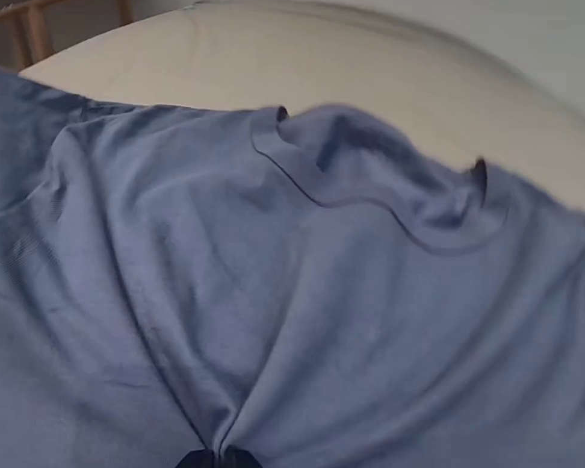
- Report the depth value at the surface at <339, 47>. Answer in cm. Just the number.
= 52.8
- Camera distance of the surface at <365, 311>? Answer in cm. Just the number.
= 13.9
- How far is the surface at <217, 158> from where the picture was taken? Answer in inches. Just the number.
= 7.6
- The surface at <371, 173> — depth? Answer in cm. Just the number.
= 20.2
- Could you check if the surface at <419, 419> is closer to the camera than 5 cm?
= no
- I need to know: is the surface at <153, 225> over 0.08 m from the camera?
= yes
